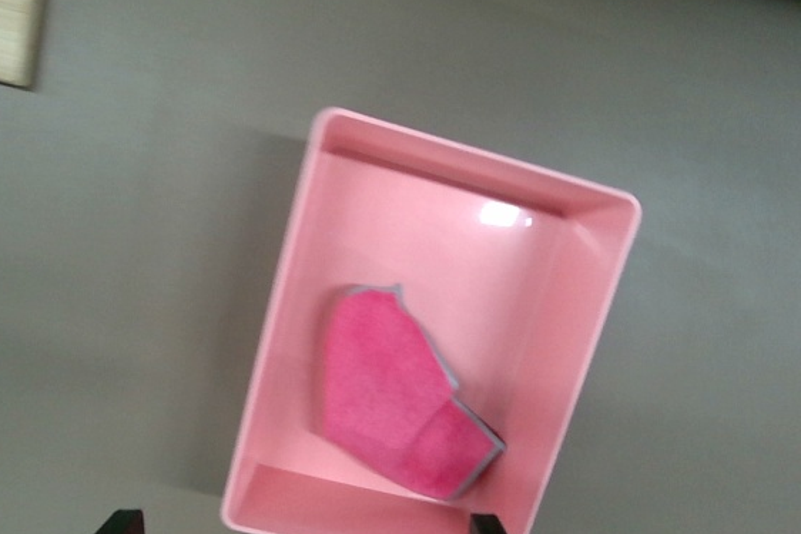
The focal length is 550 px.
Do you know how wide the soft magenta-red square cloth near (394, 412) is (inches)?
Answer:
4.8 inches
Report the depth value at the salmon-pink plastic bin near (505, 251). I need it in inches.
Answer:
19.6 inches
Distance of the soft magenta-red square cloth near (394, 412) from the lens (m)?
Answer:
0.508 metres
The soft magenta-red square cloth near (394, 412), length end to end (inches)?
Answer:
8.4 inches
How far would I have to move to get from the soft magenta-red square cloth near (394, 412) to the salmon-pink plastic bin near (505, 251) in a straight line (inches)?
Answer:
7.0 inches
